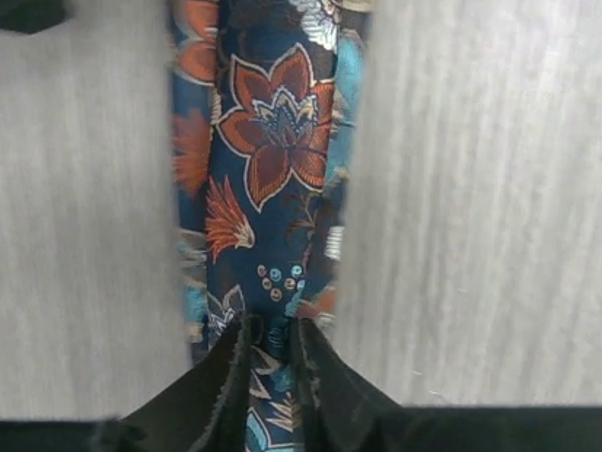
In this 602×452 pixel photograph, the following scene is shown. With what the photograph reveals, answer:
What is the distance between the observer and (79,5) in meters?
0.147

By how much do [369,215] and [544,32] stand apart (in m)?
0.061

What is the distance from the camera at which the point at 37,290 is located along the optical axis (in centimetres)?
17.4

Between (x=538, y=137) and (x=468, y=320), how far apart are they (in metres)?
0.054

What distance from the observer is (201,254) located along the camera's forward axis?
0.159 meters

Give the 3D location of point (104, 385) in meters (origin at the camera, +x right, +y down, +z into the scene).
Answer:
(-0.064, 0.052, 0.183)

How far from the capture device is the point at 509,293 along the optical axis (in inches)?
6.32

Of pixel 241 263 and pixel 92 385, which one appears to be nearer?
pixel 241 263

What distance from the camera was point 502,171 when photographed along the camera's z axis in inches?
5.93

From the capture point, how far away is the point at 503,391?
170 millimetres

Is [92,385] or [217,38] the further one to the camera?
[92,385]

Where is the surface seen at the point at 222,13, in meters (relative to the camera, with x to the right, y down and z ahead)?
(-0.018, -0.049, 0.133)

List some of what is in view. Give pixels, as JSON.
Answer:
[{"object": "tie", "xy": [279, 120]}]

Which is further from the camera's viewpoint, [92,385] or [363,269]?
[92,385]

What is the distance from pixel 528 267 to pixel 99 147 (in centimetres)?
12.3

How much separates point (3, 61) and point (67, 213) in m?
0.044

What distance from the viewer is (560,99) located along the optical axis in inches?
5.67

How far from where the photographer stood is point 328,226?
0.153 metres
